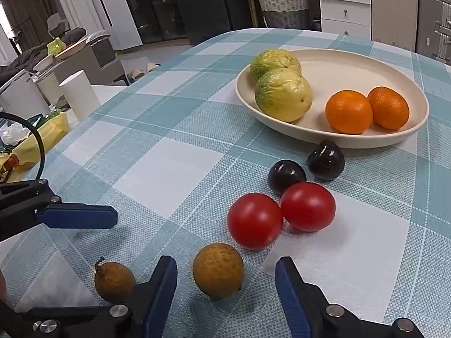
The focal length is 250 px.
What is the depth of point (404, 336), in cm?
5.5
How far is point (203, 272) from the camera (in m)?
0.116
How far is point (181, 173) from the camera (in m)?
0.199
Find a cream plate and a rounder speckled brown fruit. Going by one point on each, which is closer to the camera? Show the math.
Cream plate: at (411, 129), depth ≈ 14.0 cm
Rounder speckled brown fruit: at (217, 271), depth ≈ 11.4 cm
Compare the depths: 11.4 < 14.0
Closer: rounder speckled brown fruit
